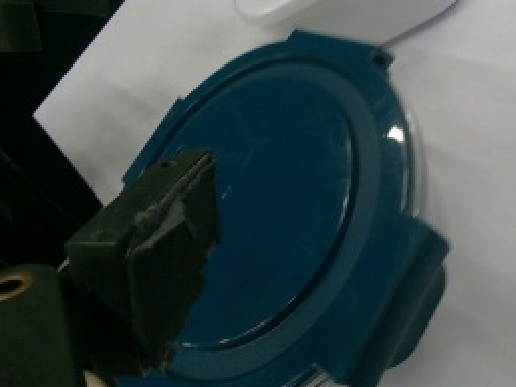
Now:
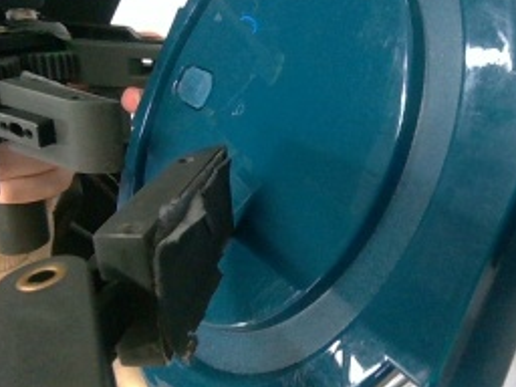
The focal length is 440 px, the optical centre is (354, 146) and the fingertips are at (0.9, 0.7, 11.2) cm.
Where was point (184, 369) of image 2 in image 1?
[160, 378]
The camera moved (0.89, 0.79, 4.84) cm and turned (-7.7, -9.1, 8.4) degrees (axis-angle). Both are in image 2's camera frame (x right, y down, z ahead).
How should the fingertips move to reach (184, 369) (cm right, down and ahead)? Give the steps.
Same point in image 1: (160, 378)
Lens distortion: small
Without the rotation = (160, 378) rotated by (7.7, 9.1, -8.4) degrees = (275, 316)
Disparity in x = 275 - 184 = 91 px
Pixels from centre = 275 - 354 = -79 px
Depth = (focal length * move right - pixels from centre * move ahead) / disparity = (440 * 0.89 - (-79) * 4.84) / 91 = (391.6 - (-382.36)) / 91 = 773.96 / 91 = 8.5 cm
Right of the camera = (x - centre x) * depth / focal length = (184 - 354) * 8.5 / 440 = -3.3 cm
Down from the camera = (y - centre y) * depth / focal length = (369 - 146) * 8.5 / 440 = 4.3 cm
Offset = (right, down, depth) - fingertips = (-3.3, 4.3, 8.5) - (0.9, 0.7, 11.2) = (-4.2, 3.6, -2.7) cm
Between the fingers? no
